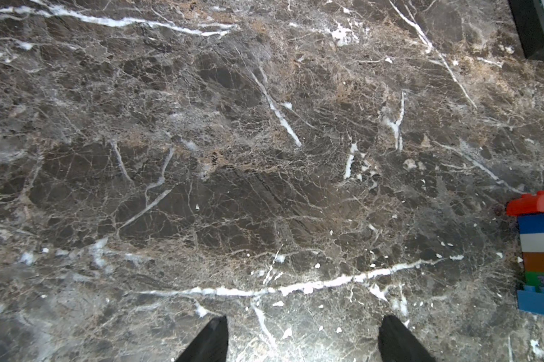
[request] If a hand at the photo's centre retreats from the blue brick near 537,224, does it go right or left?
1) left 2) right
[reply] 1
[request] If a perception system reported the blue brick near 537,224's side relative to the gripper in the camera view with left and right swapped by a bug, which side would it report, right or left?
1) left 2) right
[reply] 1
